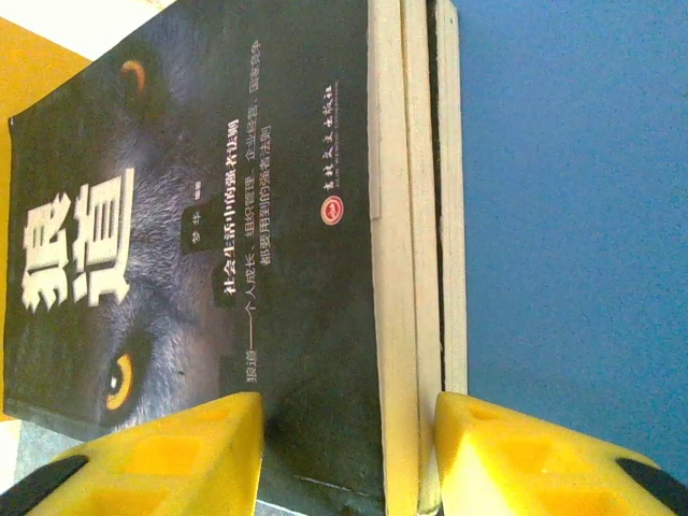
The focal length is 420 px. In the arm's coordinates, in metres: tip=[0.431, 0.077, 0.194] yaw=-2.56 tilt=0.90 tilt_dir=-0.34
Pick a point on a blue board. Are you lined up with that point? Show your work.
Blue board: at (576, 85)
Spot straight below the gripper: (350, 412)
Error right in the image: about 0.049 m
Error up in the image: about 0.079 m
Image right, in the arm's axes = (cos(yaw), sin(yaw)) = (cos(-2.56), sin(-2.56)) = (-0.836, -0.549)
Image up, in the arm's axes = (-sin(yaw), cos(yaw)) = (0.549, -0.836)
Move = error right * image right + error up * image up = 0.049 * (-0.836, -0.549) + 0.079 * (0.549, -0.836) = (0.002, -0.093) m
New position = tip + move = (0.431, 0.077) + (0.002, -0.093) = (0.433, -0.016) m
Length of the move = sqrt(0.002^2 + (-0.093)^2) = 0.093 m
Lined up (within 0.02 m)? 0.093 >= 0.02, so no
